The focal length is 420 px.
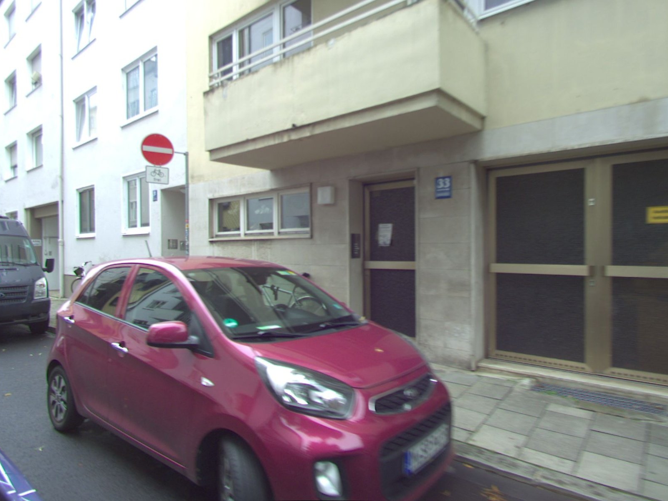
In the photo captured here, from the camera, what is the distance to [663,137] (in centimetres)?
386

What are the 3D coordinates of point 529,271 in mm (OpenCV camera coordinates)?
(2098, 217, 4536)

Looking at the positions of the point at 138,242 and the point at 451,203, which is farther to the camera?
the point at 138,242

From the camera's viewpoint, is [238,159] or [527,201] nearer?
[527,201]

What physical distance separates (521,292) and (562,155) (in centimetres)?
147

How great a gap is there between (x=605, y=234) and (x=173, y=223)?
8.46 meters

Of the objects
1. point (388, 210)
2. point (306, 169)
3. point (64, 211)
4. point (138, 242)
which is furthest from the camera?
point (64, 211)

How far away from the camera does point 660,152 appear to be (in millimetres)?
3919

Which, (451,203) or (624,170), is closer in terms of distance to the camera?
(624,170)

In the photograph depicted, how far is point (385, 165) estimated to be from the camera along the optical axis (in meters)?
5.40

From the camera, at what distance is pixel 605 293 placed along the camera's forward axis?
13.6ft

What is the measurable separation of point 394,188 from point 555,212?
198 centimetres

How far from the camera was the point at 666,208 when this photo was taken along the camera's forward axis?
154 inches

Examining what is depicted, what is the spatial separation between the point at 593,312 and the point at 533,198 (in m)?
1.27

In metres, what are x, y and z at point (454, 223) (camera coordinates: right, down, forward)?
(1.38, -0.30, 4.82)

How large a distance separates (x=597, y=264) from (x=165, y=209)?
333 inches

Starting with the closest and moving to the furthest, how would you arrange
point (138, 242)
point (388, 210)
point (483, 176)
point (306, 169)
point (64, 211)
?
point (483, 176)
point (388, 210)
point (306, 169)
point (138, 242)
point (64, 211)

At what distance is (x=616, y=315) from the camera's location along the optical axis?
4.10 meters

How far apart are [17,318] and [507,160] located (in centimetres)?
817

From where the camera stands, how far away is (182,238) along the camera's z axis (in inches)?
387

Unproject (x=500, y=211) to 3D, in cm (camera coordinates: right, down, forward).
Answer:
(190, -43, 482)

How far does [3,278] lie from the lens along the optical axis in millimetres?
7183

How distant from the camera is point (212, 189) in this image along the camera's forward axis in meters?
7.72
